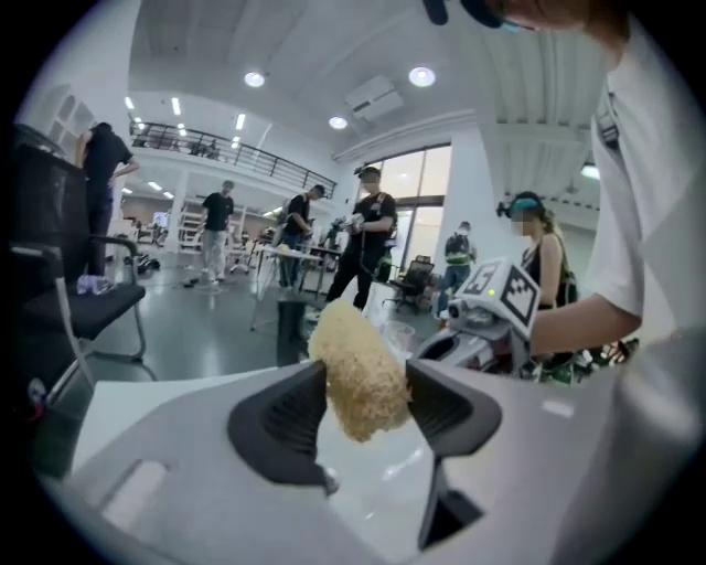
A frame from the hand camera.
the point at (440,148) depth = 13.1 ft
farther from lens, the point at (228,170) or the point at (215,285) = The point at (228,170)
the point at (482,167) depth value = 9.6 ft
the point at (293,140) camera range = 16.6 ft
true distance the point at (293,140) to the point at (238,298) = 21.6 ft
